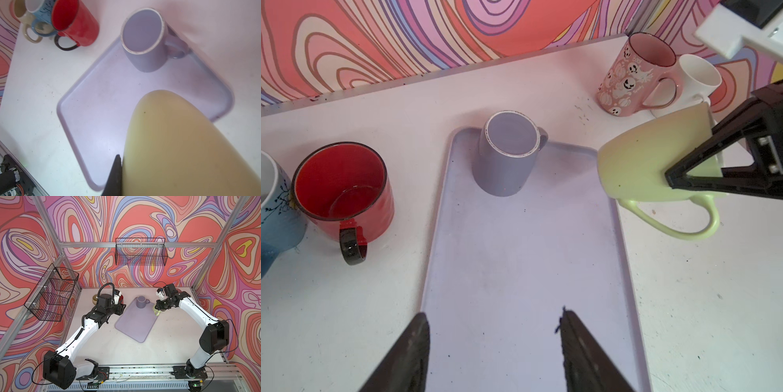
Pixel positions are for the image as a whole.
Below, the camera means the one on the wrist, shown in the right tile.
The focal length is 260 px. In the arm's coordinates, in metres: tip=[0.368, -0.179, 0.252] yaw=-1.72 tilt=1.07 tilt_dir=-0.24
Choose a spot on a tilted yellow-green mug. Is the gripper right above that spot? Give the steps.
Tilted yellow-green mug: at (643, 167)
Spot straight below the gripper: (454, 358)
Offset right in the picture ≈ 0.161 m
Offset up in the picture ≈ 0.140 m
Picture right, in the arm's axes = (cos(yaw), sin(yaw)) = (cos(-1.72), sin(-1.72)) = (-0.149, -0.989)
Picture up, in the arm's axes = (-sin(yaw), cos(yaw)) = (0.989, -0.149)
Move = offset right × picture right + offset up × picture up = 0.161 × (-0.149, -0.989) + 0.140 × (0.989, -0.149) = (0.114, -0.180) m
Goal = tip + move = (0.368, -0.179) + (0.114, -0.180) = (0.482, -0.359) m
Length of the move = √(0.114² + (-0.180)²) = 0.213 m
Lined up (within 0.02 m)? 0.213 ≥ 0.02, so no
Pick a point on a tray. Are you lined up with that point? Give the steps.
Tray: at (524, 273)
Spot straight below the gripper: (454, 358)
Offset right in the picture ≈ 0.084 m
Offset up in the picture ≈ 0.087 m
Picture right, in the arm's axes = (cos(yaw), sin(yaw)) = (cos(-1.72), sin(-1.72)) = (-0.149, -0.989)
Picture up, in the arm's axes = (-sin(yaw), cos(yaw)) = (0.989, -0.149)
Move = offset right × picture right + offset up × picture up = 0.084 × (-0.149, -0.989) + 0.087 × (0.989, -0.149) = (0.074, -0.096) m
Goal = tip + move = (0.368, -0.179) + (0.074, -0.096) = (0.442, -0.275) m
Length of the move = √(0.074² + (-0.096)²) = 0.121 m
Lined up (within 0.02 m)? 0.121 ≥ 0.02, so no
